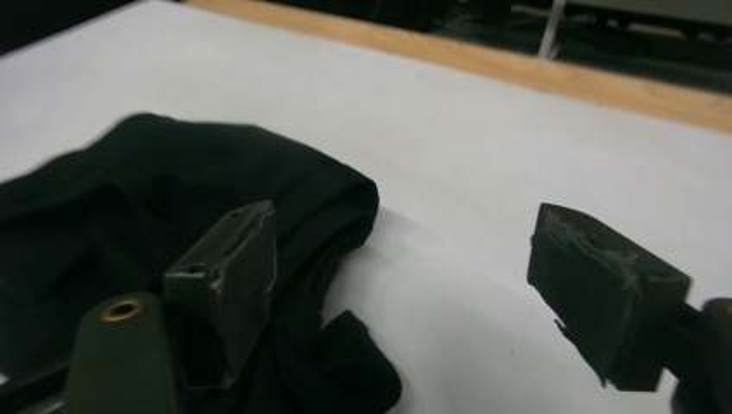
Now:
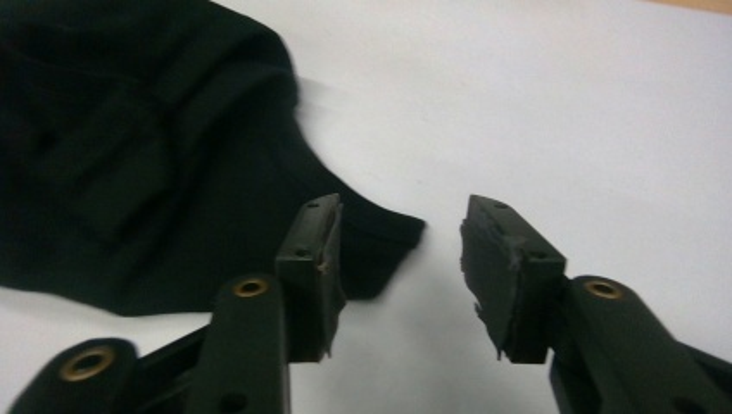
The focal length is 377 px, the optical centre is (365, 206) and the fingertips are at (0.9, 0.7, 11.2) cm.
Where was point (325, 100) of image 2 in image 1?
[408, 239]
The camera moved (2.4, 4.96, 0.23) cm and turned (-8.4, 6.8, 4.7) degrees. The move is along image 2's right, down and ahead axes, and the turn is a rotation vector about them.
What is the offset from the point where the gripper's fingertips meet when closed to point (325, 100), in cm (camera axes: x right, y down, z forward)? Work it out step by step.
Match in image 1: (408, 239)
Lens distortion: small
With the camera's turn undone = (408, 239) rotated by (8.4, -6.8, -4.7) degrees = (363, 182)
Parallax in y = 182 - 100 = 82 px
Pixels from centre = 182 - 206 = -24 px
Depth = (focal length · move down - pixels from centre · move ahead) / parallax = (377 · 4.96 - (-24) · 0.23) / 82 = (1869.92 - (-5.52)) / 82 = 1875.44 / 82 = 22.9 cm
Right of the camera = (x - centre x) · depth / focal length = (325 - 365) · 22.9 / 377 = -2.4 cm
Down from the camera = (y - centre y) · depth / focal length = (100 - 206) · 22.9 / 377 = -6.4 cm
From the fingertips = (right, down, depth) - fingertips = (-2.4, -6.4, 22.9) - (0.9, 0.7, 11.2) = (-3.3, -7.1, 11.7) cm
Between the fingers? no
